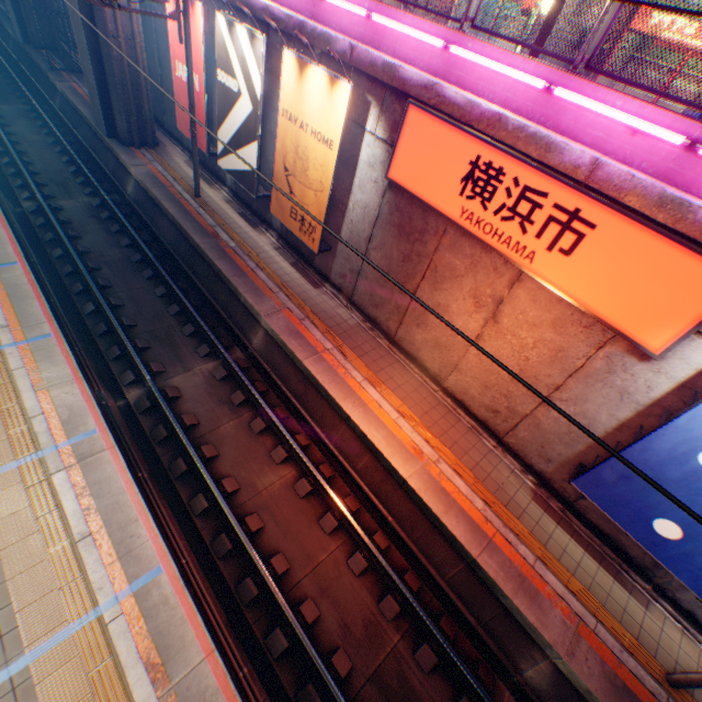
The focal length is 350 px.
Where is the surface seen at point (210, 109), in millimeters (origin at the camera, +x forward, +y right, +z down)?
(13672, -5490, -9421)

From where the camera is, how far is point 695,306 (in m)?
5.32

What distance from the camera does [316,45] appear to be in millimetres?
8664

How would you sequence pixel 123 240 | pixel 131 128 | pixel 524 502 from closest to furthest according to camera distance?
1. pixel 524 502
2. pixel 123 240
3. pixel 131 128

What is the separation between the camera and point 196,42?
1152 centimetres

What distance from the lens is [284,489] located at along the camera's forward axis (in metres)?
8.32

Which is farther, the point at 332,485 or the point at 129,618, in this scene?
the point at 332,485

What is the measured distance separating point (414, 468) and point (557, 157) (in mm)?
6702

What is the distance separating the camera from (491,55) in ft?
21.3

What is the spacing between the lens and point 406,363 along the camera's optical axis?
409 inches

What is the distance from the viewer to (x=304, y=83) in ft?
28.8

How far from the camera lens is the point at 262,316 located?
10344mm

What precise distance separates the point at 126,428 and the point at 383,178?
871 cm

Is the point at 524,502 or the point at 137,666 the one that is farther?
the point at 524,502

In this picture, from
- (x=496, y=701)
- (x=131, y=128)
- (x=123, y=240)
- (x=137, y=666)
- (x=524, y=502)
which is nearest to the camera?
(x=137, y=666)

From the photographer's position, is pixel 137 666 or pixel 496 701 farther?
pixel 496 701

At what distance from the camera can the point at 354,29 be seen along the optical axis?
833 cm

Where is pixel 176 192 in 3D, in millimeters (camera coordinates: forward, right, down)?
(13875, -6916, -6265)

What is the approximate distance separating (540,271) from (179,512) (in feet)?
29.5

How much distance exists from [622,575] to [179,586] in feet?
29.4

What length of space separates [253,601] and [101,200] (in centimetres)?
1580

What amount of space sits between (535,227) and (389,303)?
4.43 metres

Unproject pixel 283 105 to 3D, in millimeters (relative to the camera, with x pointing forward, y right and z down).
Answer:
(9594, -1844, -6701)
